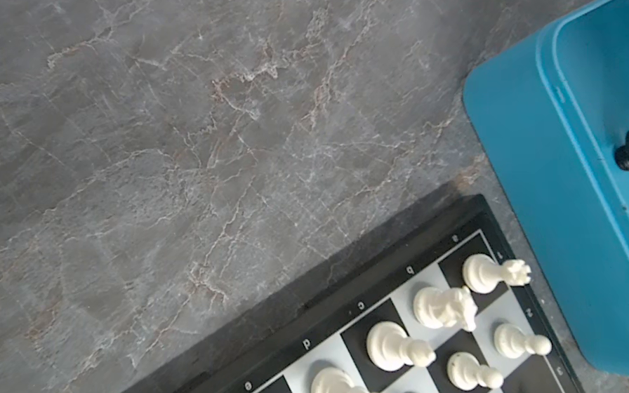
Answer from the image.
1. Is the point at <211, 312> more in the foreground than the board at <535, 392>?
yep
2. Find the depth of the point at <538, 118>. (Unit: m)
0.256 metres
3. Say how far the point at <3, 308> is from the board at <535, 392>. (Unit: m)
0.255 metres
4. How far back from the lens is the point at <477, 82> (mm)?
282 millimetres
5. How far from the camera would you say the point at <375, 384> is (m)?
0.225 metres
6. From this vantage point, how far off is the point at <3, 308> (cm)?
18.0 centimetres
